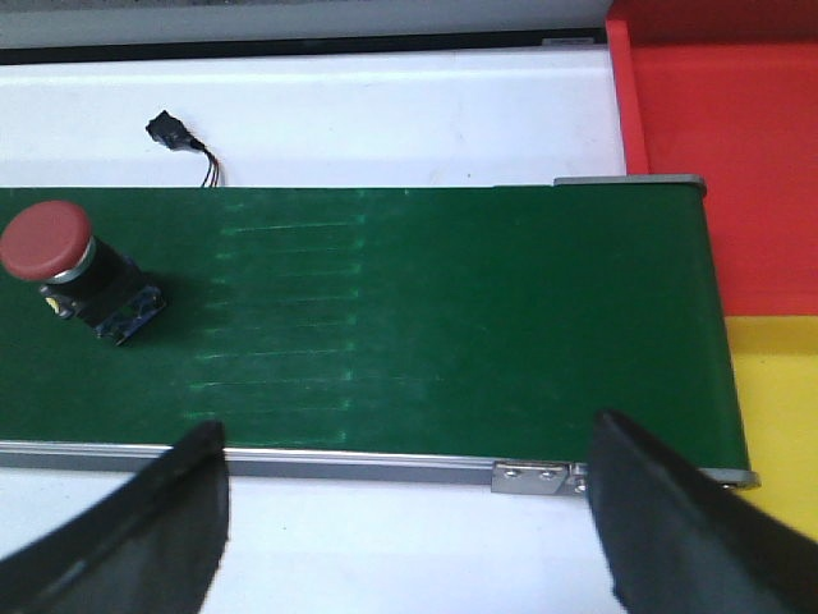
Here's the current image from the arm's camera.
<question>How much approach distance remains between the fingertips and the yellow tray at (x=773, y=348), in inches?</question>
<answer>8.9 in from the fingertips.</answer>
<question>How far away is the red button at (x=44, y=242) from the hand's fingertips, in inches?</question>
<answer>8.8 in in a straight line.</answer>
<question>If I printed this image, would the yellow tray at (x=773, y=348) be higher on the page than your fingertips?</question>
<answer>Yes.</answer>
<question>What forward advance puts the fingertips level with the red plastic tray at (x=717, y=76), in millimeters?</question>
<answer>378 mm ahead.</answer>
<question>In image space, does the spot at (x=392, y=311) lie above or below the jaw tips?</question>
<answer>The spot at (x=392, y=311) appears above the jaw tips in the picture.</answer>
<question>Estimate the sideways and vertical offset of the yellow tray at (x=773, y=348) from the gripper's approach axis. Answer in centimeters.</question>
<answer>It's 20.2 cm to the right and 8.4 cm down.</answer>
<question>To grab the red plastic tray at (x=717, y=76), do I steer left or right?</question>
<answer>Pretty sure it's right.</answer>
